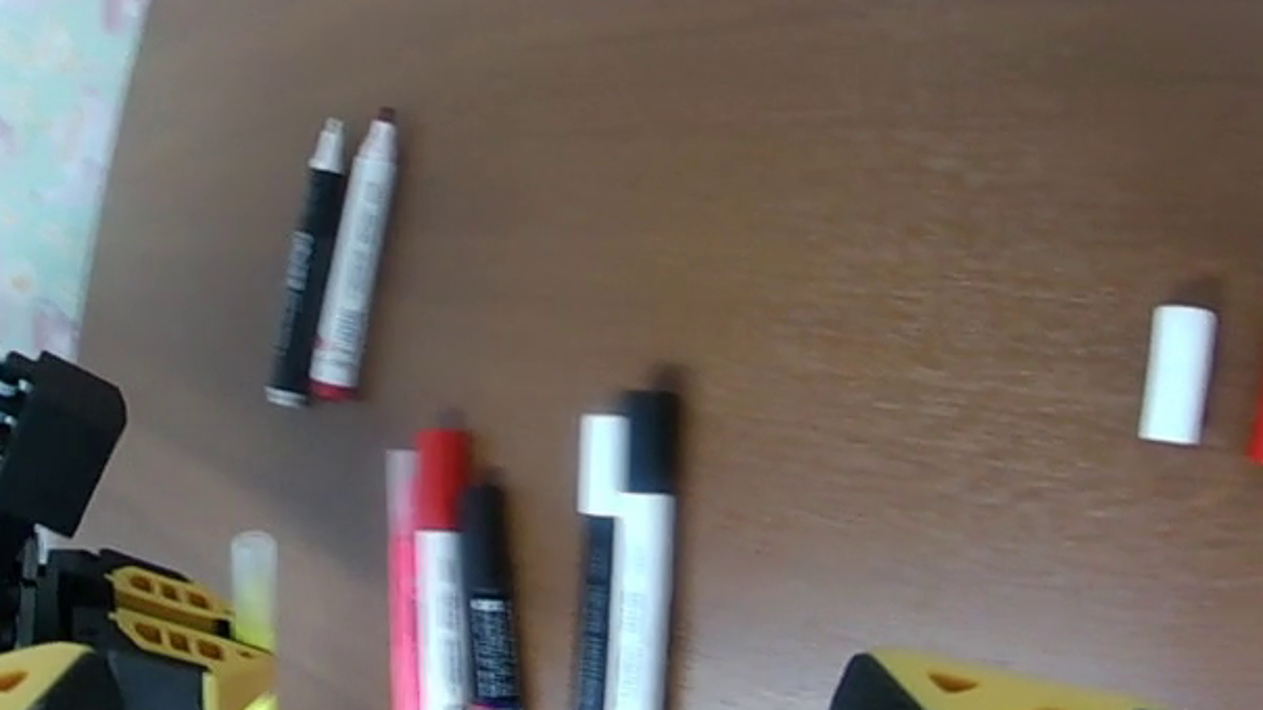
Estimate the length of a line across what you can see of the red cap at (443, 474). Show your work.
Actual size ~ 3.8 cm
Opposite edges: (441, 530), (445, 428)
Size in the image = sqrt((445 - 441)**2 + (530 - 428)**2) = 102 px
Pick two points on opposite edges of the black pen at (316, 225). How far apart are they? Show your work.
Actual size ~ 13.7 cm
Opposite edges: (285, 403), (335, 119)
Size in the image = sqrt((335 - 285)**2 + (403 - 119)**2) = 288 px
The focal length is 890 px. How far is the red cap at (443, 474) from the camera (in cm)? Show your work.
Depth = focal length * actual size / size in the image = 890 * 3.8 / 102 = 33.2 cm
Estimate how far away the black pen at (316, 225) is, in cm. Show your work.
Depth = focal length * actual size / size in the image = 890 * 13.7 / 288 = 42.3 cm
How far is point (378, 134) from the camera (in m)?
0.387
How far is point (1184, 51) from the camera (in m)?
0.169
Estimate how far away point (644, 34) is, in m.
0.305
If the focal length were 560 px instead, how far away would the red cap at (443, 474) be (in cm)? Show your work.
Depth = focal length * actual size / size in the image = 560 * 3.8 / 102 = 20.9 cm
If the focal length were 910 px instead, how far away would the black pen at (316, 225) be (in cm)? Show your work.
Depth = focal length * actual size / size in the image = 910 * 13.7 / 288 = 43.3 cm
